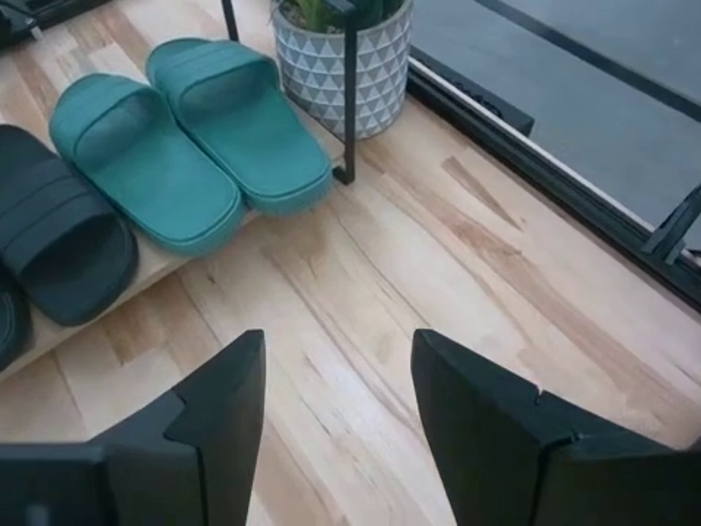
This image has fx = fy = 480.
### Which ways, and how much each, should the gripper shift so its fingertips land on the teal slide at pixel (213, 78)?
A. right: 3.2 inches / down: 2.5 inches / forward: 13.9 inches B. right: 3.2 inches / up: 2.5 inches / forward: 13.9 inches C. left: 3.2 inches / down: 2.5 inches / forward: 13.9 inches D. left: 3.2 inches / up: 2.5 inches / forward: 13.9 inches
D.

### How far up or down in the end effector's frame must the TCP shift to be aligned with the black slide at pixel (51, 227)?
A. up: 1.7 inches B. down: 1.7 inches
B.

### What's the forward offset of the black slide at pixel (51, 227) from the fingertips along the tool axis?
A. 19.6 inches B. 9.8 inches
B.

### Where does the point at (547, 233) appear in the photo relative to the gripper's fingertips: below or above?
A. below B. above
B.

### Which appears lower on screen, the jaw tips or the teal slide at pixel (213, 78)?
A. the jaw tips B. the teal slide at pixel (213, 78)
A.

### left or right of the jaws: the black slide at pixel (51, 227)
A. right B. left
B.

